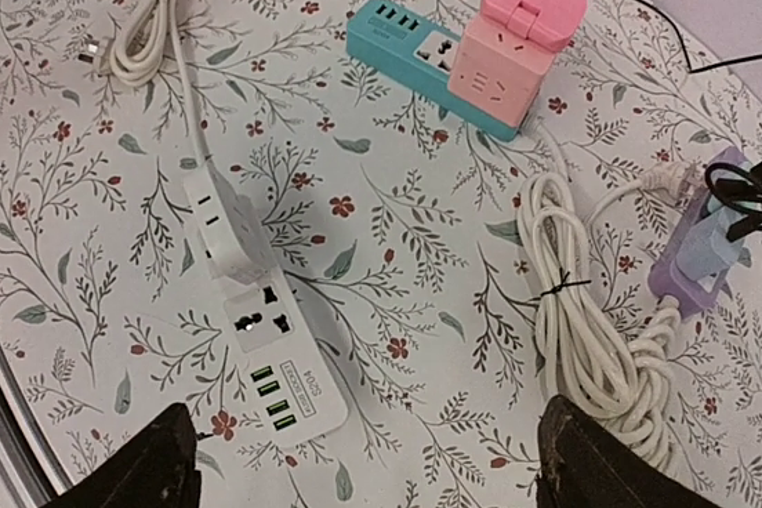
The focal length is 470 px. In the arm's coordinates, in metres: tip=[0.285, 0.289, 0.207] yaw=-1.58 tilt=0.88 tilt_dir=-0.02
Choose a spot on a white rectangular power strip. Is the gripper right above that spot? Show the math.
White rectangular power strip: pixel (298, 402)
Where the gripper would land: (362, 408)
Error right in the picture ≈ -0.036 m
Error up in the picture ≈ 0.005 m
Picture right, in the arm's axes = (cos(yaw), sin(yaw)) = (cos(-1.58), sin(-1.58)) = (-0.009, -1.000)
Picture up, in the arm's axes = (-sin(yaw), cos(yaw)) = (1.000, -0.009)
Move = error right × picture right + error up × picture up = -0.036 × (-0.009, -1.000) + 0.005 × (1.000, -0.009) = (0.005, 0.036) m
New position = tip + move = (0.285, 0.289) + (0.005, 0.036) = (0.290, 0.325) m
Length of the move = √(0.005² + 0.036²) = 0.036 m
Lined up (within 0.02 m)? 0.036 ≥ 0.02, so no
